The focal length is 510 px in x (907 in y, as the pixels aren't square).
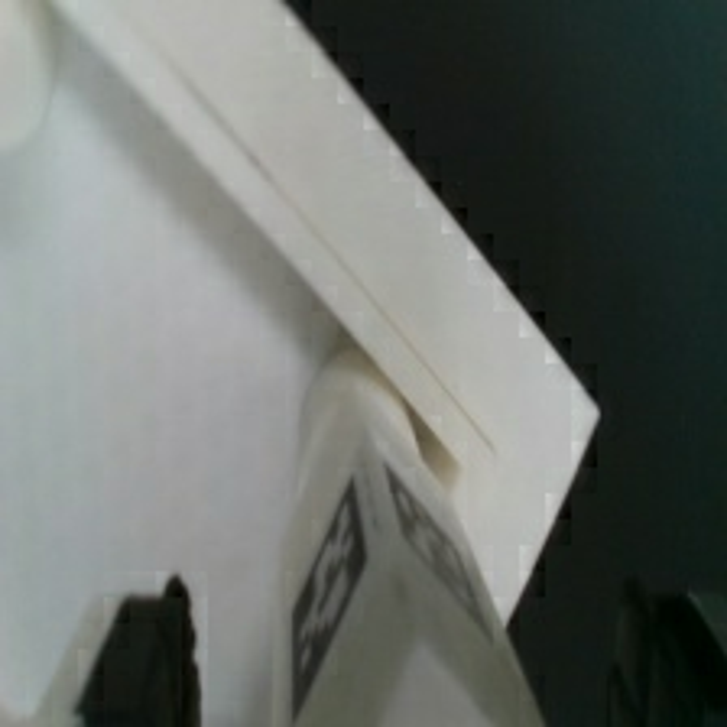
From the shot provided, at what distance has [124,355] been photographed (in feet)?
0.486

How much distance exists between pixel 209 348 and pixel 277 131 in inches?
1.97

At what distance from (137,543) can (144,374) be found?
0.100 feet

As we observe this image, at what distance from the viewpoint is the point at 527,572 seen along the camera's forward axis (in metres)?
0.140

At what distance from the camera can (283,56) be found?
0.377 feet

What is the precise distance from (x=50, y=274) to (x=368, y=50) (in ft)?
0.312

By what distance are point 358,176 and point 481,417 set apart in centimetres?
4.7

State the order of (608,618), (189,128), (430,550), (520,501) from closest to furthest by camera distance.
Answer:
(430,550), (189,128), (520,501), (608,618)

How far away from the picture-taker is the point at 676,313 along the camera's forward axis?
164mm

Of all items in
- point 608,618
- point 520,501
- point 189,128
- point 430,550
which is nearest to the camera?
point 430,550

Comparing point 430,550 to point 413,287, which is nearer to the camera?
point 430,550

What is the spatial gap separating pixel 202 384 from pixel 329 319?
0.039 meters

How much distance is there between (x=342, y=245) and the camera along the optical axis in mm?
122

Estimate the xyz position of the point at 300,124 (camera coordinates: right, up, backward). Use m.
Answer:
(-0.016, 0.030, -0.118)

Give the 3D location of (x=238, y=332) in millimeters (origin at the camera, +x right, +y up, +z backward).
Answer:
(-38, 4, -150)

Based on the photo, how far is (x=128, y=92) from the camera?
0.453ft

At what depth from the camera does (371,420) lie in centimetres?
11.1

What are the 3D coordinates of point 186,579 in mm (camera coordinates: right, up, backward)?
(-57, -39, -160)

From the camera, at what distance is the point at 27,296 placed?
14.3 centimetres

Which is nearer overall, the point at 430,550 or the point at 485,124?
the point at 430,550

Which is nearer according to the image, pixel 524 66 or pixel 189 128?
pixel 189 128

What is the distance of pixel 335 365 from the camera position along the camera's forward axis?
0.482ft

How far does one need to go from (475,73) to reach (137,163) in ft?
0.313
